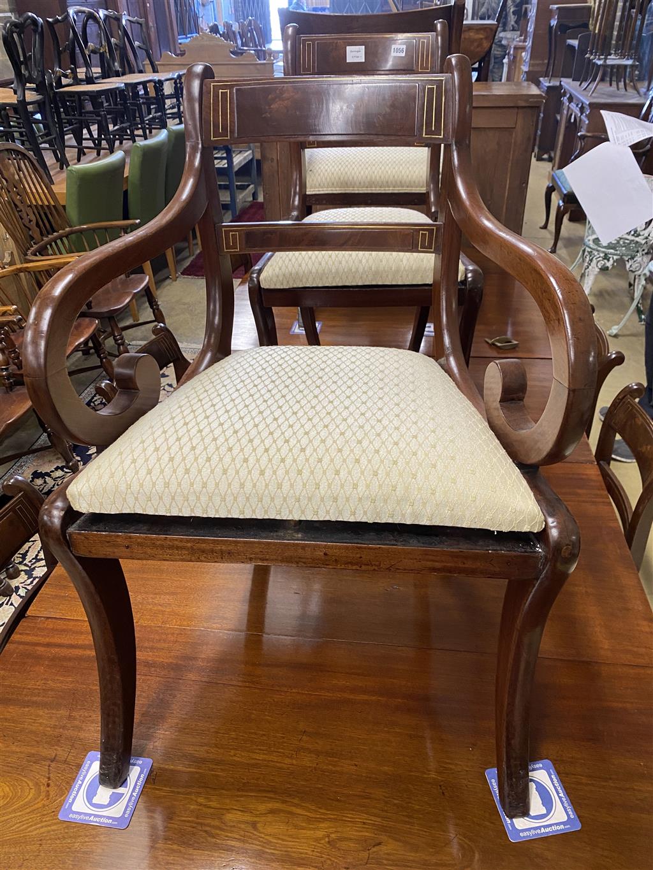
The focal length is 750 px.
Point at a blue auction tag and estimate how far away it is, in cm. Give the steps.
Position in the image: (541, 805)
Edges: (495, 767), (565, 832)
Size in the image = √((565 - 495)² + (832 - 767)²) = 96 px
Physical size ≈ 10.4 cm
Distance = focal length · physical size / size in the image = 750 · 10.4 / 96 = 81.2 cm
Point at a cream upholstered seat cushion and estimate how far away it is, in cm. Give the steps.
Position in the image: (315, 447)
Edges: (95, 457), (503, 450)
Size in the image = √((503 - 95)² + (457 - 450)²) = 408 px
Physical size ≈ 39.5 cm
Distance = focal length · physical size / size in the image = 750 · 39.5 / 408 = 72.6 cm
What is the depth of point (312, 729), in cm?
90.3
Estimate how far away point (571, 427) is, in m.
0.67
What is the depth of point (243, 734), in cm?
90.1
